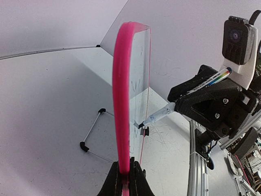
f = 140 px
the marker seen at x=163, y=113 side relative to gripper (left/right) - right
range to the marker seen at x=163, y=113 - 135 mm
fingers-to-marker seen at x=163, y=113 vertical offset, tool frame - up 13 mm
